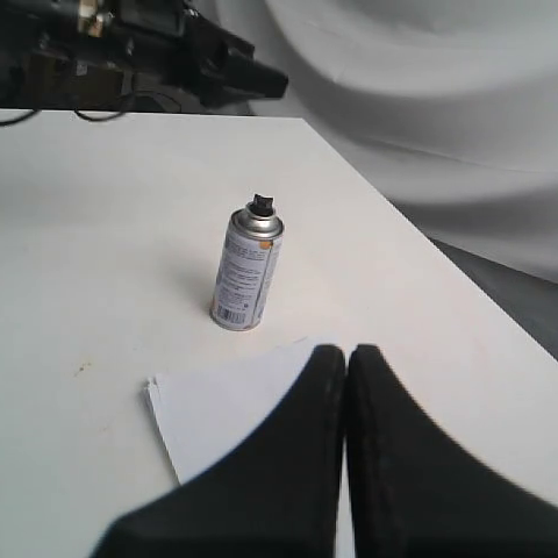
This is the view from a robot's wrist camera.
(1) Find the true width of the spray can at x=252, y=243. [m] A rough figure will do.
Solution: 0.05m
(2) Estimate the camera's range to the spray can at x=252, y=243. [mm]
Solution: 571mm
